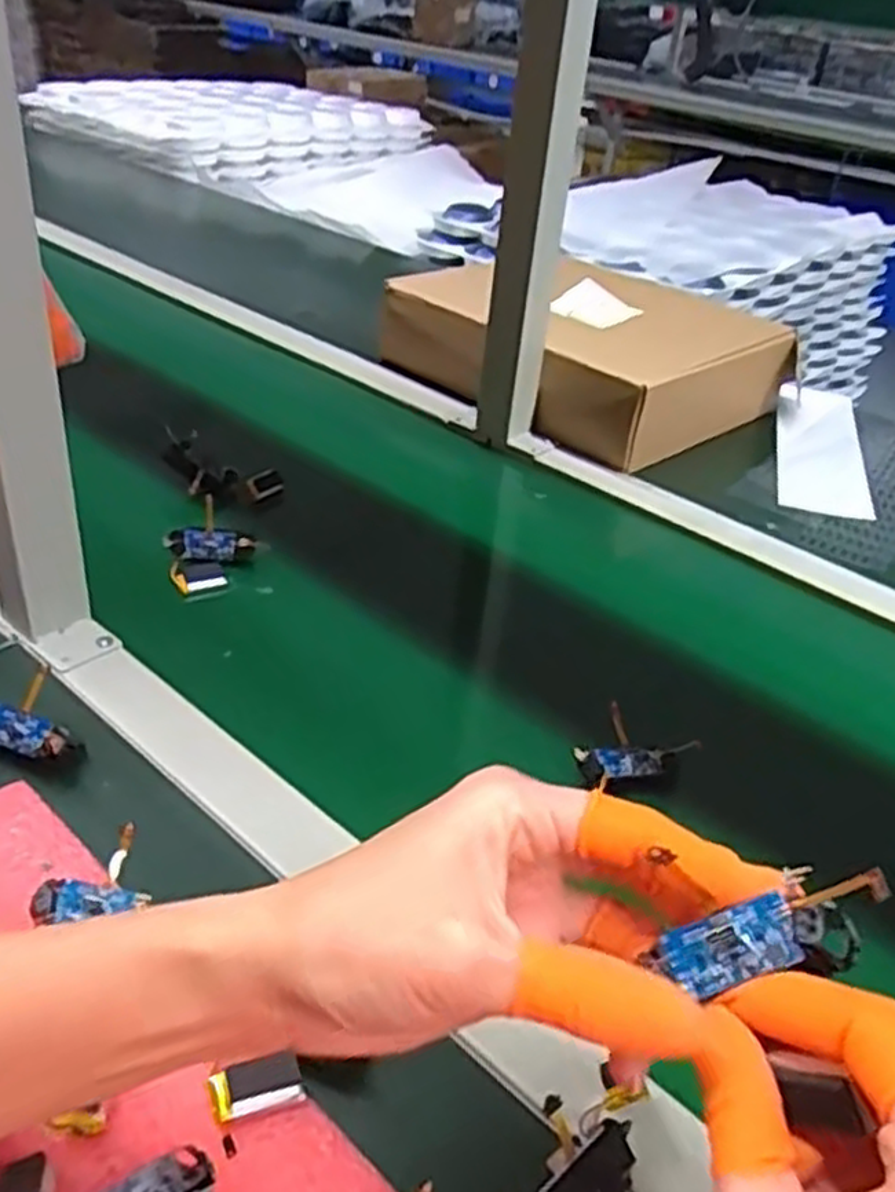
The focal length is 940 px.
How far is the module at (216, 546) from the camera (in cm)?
64.0
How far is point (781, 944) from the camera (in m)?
0.231
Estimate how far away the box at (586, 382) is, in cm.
95.3
